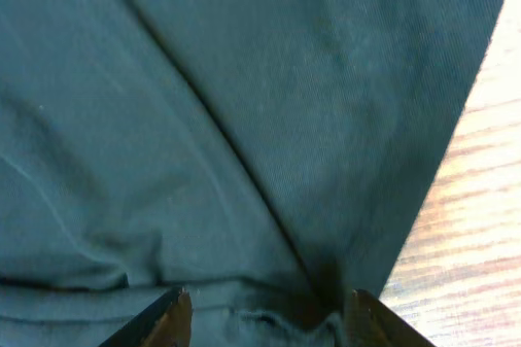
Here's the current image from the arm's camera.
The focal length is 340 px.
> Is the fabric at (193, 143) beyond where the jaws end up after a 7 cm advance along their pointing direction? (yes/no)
Yes.
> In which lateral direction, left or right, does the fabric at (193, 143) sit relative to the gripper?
Left.
